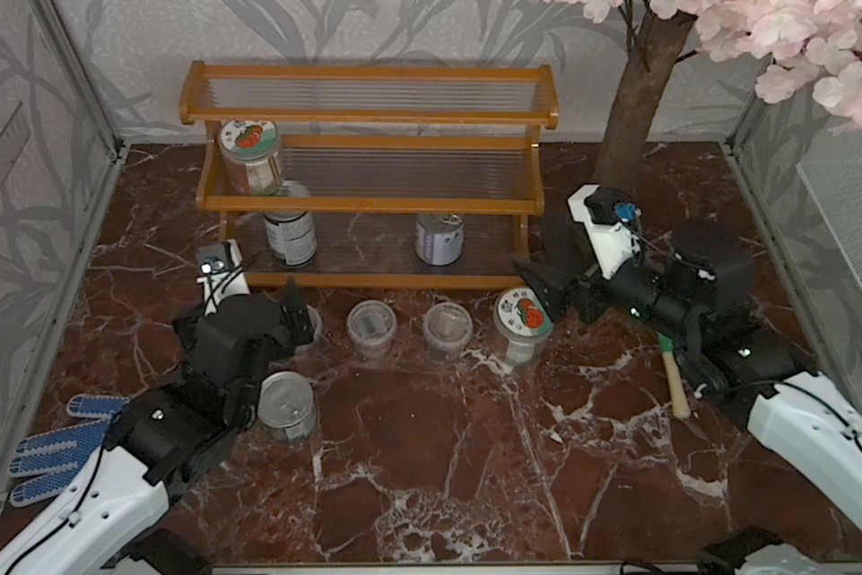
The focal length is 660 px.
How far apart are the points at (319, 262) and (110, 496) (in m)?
0.580
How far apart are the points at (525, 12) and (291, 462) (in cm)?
76.4
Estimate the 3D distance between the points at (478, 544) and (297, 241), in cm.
47.1
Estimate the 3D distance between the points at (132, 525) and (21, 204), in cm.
65.8
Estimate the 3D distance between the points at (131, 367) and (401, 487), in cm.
42.2
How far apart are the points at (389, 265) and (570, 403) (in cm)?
34.0
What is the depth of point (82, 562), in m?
0.474
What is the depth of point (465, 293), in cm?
102.7
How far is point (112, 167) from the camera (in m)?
1.248
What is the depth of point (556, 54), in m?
1.141
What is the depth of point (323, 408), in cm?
90.8
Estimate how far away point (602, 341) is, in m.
0.973
